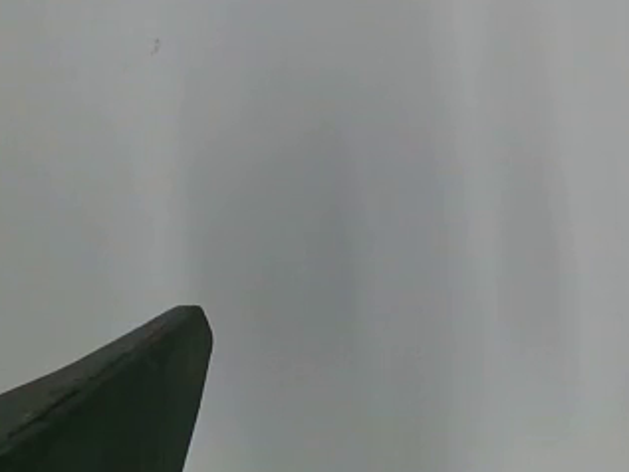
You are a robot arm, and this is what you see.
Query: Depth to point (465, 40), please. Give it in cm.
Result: About 31.9 cm
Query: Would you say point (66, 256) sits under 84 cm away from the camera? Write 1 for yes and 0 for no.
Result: 1
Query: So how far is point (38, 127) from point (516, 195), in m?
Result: About 0.205 m
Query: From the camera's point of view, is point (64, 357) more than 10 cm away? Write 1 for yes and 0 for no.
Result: 1
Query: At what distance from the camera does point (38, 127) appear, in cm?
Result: About 35.2 cm
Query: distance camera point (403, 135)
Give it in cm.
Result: About 32.1 cm
